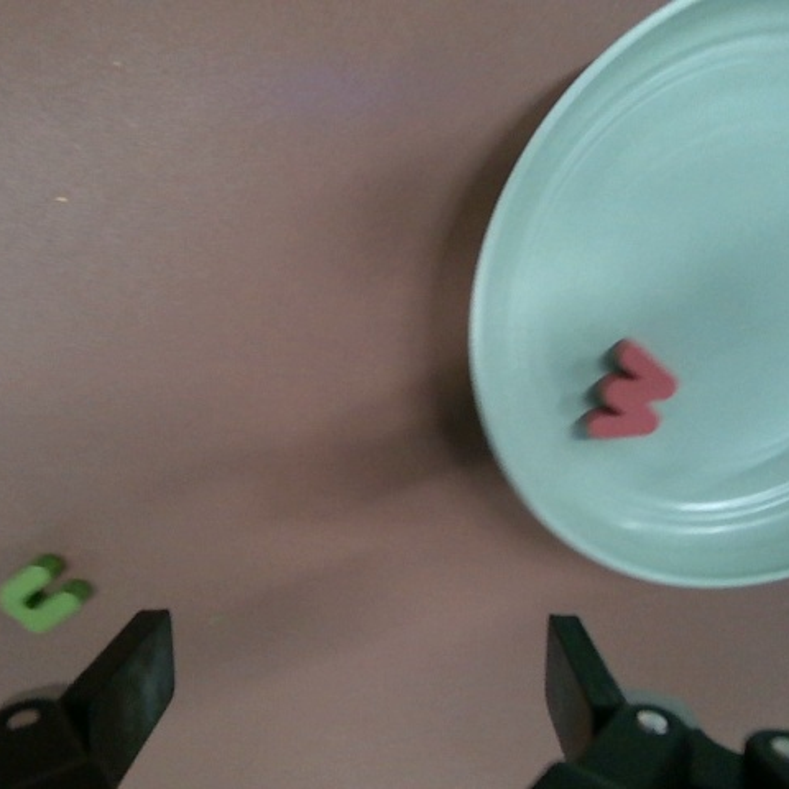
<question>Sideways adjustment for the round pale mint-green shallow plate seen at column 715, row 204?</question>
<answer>Close to 4.5in right.</answer>
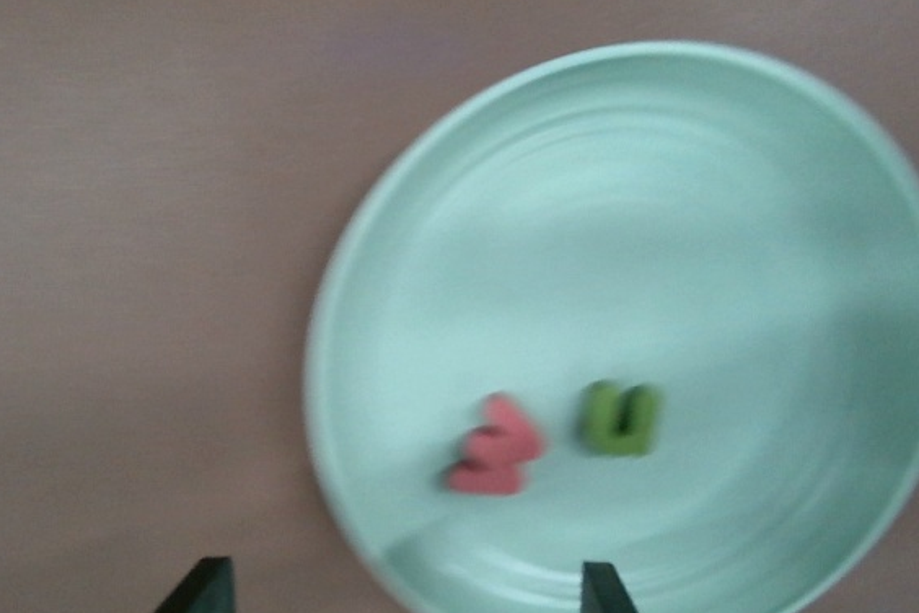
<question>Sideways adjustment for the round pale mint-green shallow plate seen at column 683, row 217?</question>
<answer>Close to 3.4in right.</answer>
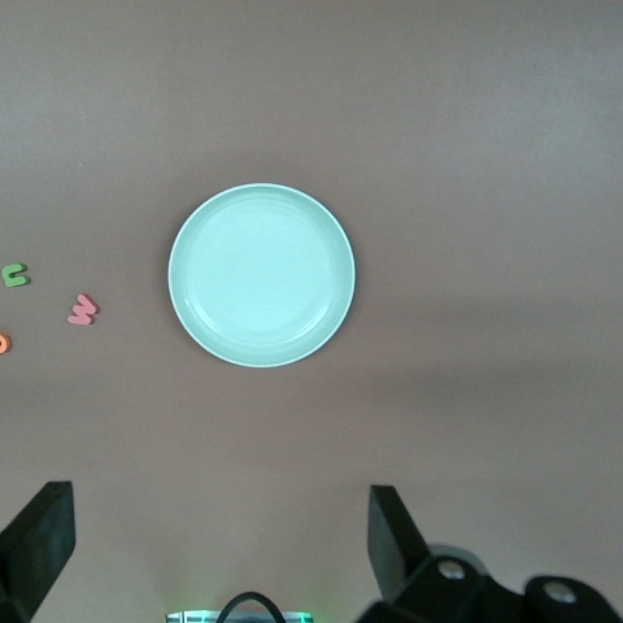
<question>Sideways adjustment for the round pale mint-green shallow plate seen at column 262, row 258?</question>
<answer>Close to 0.7in right.</answer>
